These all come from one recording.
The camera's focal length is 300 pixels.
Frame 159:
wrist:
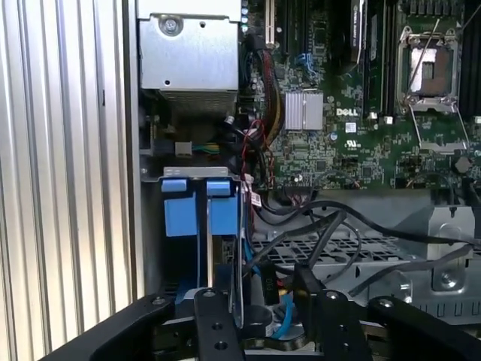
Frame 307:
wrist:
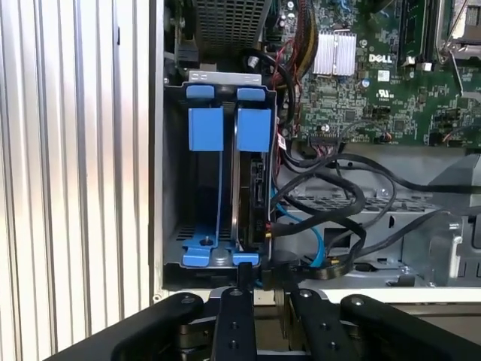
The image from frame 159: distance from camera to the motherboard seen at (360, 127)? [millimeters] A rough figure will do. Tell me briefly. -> About 354 millimeters.
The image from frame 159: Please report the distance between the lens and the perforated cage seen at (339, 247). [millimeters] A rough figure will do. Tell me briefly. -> 332 millimeters, roughly.
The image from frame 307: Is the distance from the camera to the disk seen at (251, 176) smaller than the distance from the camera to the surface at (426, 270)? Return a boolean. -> true
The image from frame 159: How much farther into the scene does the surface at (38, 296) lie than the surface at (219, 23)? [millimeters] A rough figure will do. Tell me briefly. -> The surface at (38, 296) sits 162 millimeters further back.
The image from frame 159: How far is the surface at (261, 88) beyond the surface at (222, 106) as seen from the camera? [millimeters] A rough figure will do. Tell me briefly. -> That's about 83 millimeters.
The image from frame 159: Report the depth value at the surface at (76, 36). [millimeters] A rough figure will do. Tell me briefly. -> About 337 millimeters.
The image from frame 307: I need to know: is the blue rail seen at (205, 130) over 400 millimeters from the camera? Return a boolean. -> false
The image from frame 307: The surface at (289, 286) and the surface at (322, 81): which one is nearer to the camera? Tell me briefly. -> It's the surface at (289, 286).
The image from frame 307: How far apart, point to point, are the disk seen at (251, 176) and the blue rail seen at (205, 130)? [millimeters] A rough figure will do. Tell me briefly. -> Just about 42 millimeters.
